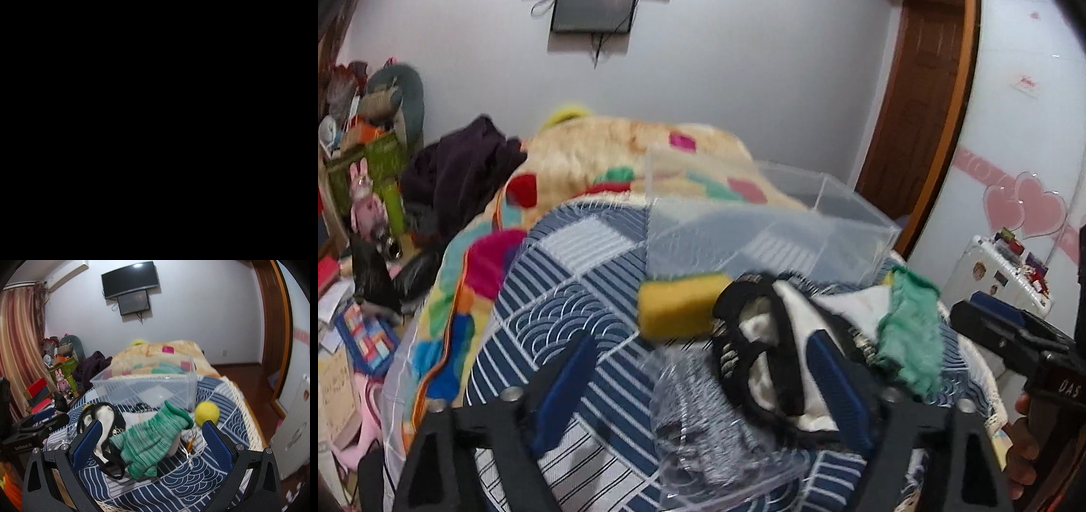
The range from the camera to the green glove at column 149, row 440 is 139 millimetres.
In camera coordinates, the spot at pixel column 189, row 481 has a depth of 119 millimetres.
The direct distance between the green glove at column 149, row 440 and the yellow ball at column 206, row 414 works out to 112 millimetres.
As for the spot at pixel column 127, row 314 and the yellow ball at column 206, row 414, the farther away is the spot at pixel column 127, row 314.
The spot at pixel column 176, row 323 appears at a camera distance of 1385 millimetres.
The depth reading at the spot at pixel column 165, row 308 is 1289 millimetres.
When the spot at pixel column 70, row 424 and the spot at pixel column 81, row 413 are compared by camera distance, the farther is the spot at pixel column 70, row 424.
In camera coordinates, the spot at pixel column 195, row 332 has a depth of 1424 millimetres.
